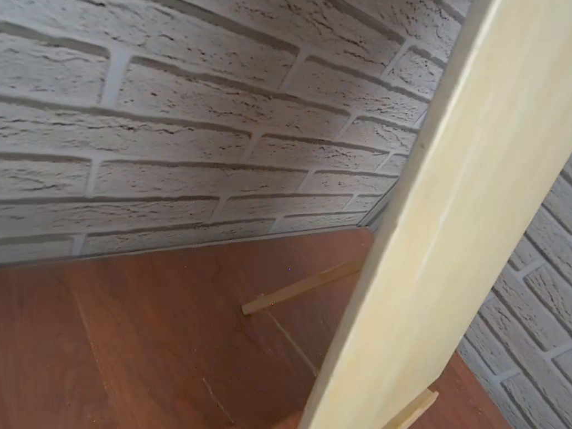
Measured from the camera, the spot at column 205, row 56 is 32.3 centimetres away.
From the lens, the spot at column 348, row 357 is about 19.3 centimetres away.
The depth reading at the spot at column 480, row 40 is 13.9 centimetres.
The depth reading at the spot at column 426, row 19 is 45.2 centimetres.
